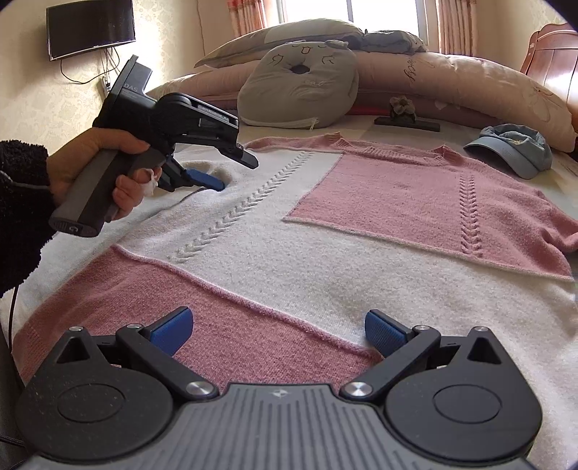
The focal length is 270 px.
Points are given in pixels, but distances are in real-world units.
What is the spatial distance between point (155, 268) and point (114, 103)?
154mm

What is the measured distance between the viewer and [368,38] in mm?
608

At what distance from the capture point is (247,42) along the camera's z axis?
2.673 feet

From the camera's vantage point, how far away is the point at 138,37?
1.437 metres

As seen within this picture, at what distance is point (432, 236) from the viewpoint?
0.205 meters

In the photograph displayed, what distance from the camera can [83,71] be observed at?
46.33 inches

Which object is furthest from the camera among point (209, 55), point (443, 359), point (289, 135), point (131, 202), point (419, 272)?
point (209, 55)

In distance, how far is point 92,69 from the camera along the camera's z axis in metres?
1.229

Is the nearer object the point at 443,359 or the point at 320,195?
the point at 443,359

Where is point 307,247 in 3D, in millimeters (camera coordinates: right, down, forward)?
(22, -1, 216)

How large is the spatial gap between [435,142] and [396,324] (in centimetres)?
47.8

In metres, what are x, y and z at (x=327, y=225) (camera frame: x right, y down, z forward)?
(0.042, -0.021, 0.235)

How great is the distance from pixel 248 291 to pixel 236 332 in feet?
0.115

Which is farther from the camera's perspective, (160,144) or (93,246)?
(93,246)

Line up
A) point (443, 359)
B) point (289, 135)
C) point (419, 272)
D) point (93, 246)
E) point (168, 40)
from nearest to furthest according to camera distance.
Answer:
point (443, 359), point (419, 272), point (93, 246), point (289, 135), point (168, 40)

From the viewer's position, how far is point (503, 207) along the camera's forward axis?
0.698 feet

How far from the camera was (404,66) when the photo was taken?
55.9 centimetres

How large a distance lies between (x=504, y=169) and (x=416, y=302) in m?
0.385

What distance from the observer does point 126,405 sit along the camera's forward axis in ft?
0.149

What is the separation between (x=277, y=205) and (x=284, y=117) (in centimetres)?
38.9

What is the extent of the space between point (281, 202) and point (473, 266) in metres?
0.197

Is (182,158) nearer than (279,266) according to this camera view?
No

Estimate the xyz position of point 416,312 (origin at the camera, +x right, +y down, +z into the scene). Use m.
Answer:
(0.086, 0.040, 0.152)
